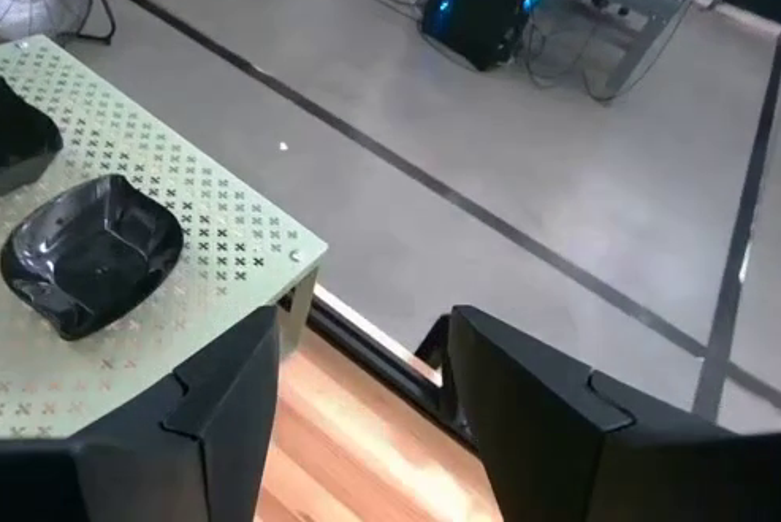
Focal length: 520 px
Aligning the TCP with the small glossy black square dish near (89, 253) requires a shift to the left.
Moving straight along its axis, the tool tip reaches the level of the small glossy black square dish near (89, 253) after 17.1 centimeters.
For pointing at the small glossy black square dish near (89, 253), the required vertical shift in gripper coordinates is down.
